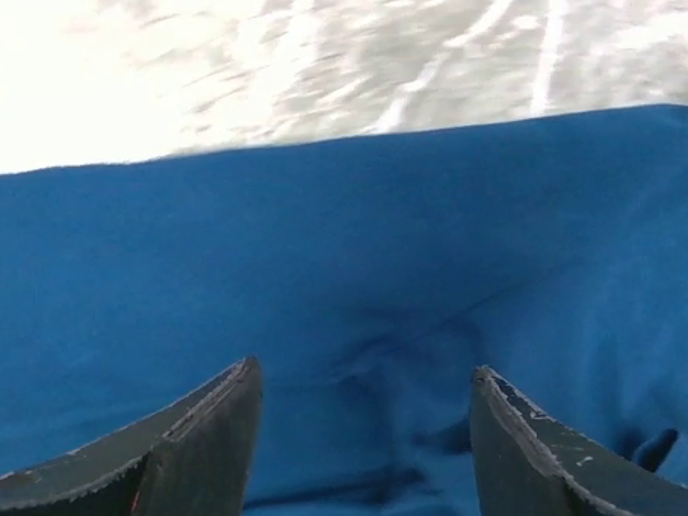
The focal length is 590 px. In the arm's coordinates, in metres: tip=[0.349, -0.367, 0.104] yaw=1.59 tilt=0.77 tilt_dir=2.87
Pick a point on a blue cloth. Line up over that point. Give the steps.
Blue cloth: at (629, 259)
Spot straight below the gripper: (317, 325)
Gap right in the image ≈ 0.130 m
Gap up in the image ≈ 0.024 m
Image right, in the arm's axes = (cos(yaw), sin(yaw)) = (cos(1.59), sin(1.59)) = (-0.019, 1.000)
Image up, in the arm's axes = (-sin(yaw), cos(yaw)) = (-1.000, -0.019)
Move = gap right × image right + gap up × image up = 0.130 × (-0.019, 1.000) + 0.024 × (-1.000, -0.019) = (-0.026, 0.130) m
New position = tip + move = (0.349, -0.367) + (-0.026, 0.130) = (0.323, -0.237) m
Distance to move = √((-0.026)² + 0.130²) = 0.133 m
Lined up before moving (within 0.02 m)? 0.133 ≥ 0.02, so no
